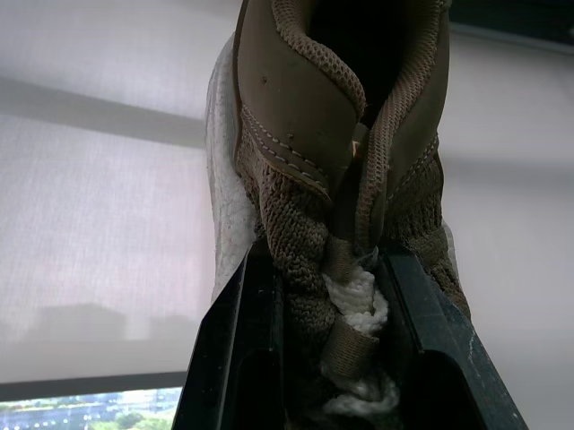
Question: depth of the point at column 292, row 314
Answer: Approx. 7.0 cm.

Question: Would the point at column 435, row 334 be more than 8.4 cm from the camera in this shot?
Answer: No.

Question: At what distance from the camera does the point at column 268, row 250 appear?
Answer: Approx. 7.5 cm.

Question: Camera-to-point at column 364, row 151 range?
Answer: Approx. 6.8 cm.

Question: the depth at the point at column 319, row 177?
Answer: Approx. 6.9 cm.

